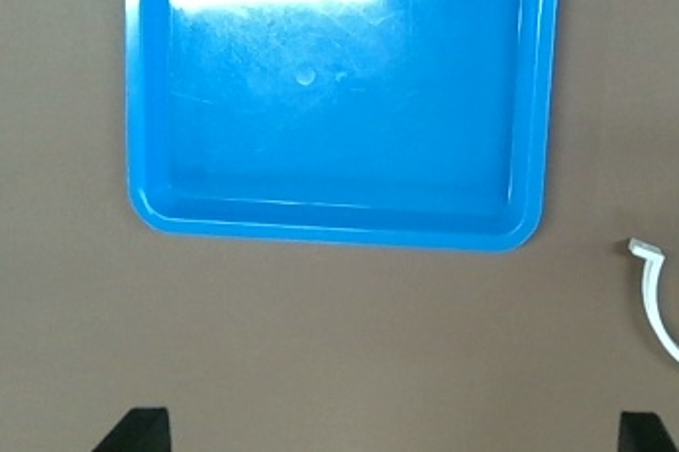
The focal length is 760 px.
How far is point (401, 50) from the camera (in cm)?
61.6
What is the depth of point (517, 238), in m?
0.61
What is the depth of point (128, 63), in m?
0.60
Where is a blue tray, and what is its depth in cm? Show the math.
Pixel: (342, 61)
Endpoints: (126, 63), (550, 82)
Span in pixels = sqrt((550 - 126)^2 + (82 - 63)^2) = 424 px
Actual span: about 33.2 cm
Distance = focal length * actual span / span in pixels = 760 * 33.2 / 424 = 59.5 cm
